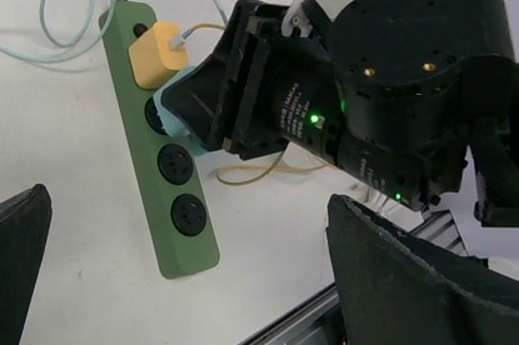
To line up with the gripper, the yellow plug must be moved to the right in this image.
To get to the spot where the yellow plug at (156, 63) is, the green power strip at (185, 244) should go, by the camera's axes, 2.3 cm left, 14.8 cm up and 1.1 cm back.
